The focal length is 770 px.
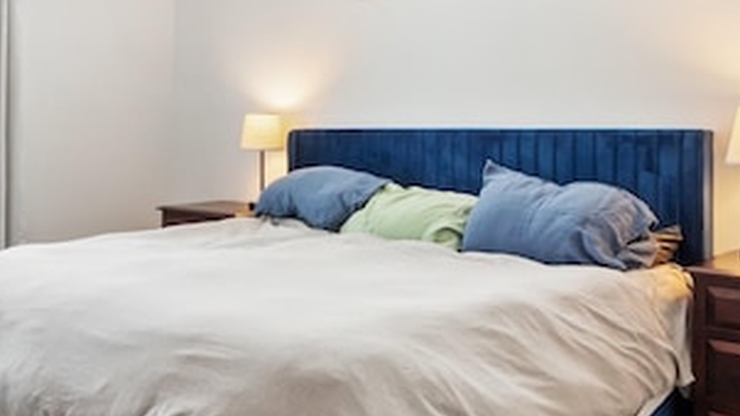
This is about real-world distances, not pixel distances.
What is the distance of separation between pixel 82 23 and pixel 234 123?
106cm

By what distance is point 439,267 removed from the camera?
2490mm

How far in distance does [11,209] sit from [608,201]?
2.83m

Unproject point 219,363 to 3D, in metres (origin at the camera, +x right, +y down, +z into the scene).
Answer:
(-0.30, 0.30, 1.49)

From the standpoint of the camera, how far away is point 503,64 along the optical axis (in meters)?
3.50

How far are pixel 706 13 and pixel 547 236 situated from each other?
3.68ft

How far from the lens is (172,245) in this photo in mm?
2756

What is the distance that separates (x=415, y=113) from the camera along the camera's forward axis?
12.4 ft

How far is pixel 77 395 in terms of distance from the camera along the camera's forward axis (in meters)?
1.59

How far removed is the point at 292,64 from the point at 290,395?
3.08 metres

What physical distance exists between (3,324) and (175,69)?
3.21 m

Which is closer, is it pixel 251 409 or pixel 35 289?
pixel 251 409

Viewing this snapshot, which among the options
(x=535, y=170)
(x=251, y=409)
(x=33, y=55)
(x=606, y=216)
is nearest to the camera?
(x=251, y=409)

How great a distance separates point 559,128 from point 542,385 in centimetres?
173

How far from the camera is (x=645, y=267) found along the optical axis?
2.68 meters

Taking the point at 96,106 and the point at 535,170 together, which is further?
the point at 96,106

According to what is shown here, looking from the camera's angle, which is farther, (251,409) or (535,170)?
(535,170)

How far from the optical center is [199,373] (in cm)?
149

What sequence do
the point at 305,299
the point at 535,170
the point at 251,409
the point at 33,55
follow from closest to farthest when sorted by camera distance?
the point at 251,409
the point at 305,299
the point at 535,170
the point at 33,55

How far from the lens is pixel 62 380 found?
5.37 ft

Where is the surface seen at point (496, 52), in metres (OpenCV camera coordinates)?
(0.55, -0.70, 3.51)

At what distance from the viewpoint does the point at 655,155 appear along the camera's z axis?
9.95ft

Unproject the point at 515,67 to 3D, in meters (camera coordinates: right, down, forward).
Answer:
(0.62, -0.62, 3.47)
